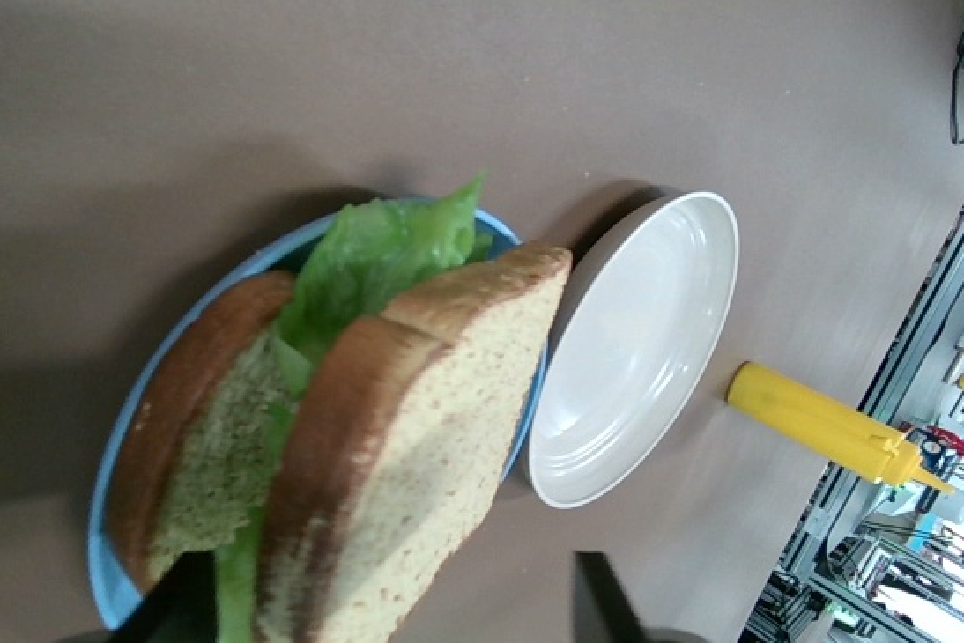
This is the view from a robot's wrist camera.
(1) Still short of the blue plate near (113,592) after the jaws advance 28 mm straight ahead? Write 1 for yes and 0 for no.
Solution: 1
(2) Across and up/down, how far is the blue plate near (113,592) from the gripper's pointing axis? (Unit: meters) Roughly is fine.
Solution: The gripper should go 0.09 m to the left and 0.03 m down.
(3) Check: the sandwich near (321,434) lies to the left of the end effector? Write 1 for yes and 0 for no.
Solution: 1
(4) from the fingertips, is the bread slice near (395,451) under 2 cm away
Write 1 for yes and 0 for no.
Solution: 0
